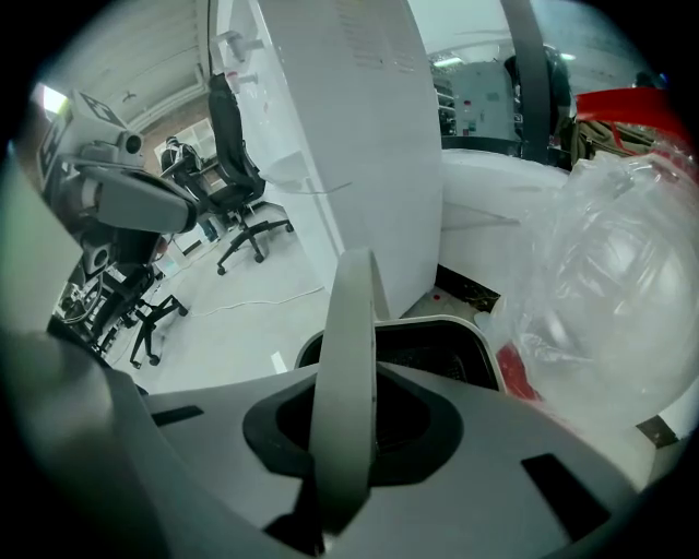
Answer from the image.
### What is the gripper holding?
It doesn't appear to be holding anything.

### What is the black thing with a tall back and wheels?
It is an office chair.

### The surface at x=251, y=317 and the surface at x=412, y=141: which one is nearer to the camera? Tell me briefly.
The surface at x=412, y=141 is closest.

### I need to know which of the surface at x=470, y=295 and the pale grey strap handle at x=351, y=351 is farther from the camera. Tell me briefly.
the surface at x=470, y=295

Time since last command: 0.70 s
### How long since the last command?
0.70 s

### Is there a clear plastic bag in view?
Yes, there is a clear plastic bag on the right.

